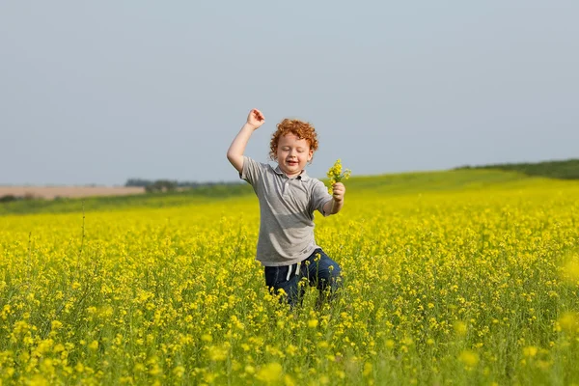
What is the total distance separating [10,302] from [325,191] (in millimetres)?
3007

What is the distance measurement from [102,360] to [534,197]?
4090cm

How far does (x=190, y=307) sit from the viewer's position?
10.7 meters

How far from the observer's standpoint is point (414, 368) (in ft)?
29.9

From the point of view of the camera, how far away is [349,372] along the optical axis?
8.41 metres

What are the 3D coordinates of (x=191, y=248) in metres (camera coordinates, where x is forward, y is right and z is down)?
(21.14, -1.50, 0.85)

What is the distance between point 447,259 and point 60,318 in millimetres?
6240

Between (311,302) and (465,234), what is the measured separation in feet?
36.4

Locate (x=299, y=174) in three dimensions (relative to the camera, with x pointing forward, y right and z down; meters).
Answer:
(12.62, 0.09, -0.17)

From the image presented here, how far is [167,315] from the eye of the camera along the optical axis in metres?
10.6

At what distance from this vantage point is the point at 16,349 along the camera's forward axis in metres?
9.94

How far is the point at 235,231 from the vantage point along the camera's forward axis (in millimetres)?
27422

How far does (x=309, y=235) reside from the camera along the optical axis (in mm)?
12648

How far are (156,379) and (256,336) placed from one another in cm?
180

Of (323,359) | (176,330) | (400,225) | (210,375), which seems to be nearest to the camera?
(210,375)

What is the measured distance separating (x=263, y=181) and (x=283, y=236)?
0.54 metres

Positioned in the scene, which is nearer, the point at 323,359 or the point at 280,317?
the point at 323,359

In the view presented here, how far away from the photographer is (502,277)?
13.4 meters

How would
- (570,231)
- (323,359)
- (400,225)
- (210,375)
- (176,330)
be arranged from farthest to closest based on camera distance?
(400,225) > (570,231) > (176,330) > (323,359) > (210,375)

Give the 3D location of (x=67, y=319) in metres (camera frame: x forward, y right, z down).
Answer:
(11.65, -1.87, 1.07)

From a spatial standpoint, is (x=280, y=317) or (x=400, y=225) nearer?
(x=280, y=317)

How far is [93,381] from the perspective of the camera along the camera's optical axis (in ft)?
26.2

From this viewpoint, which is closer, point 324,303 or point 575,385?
point 575,385
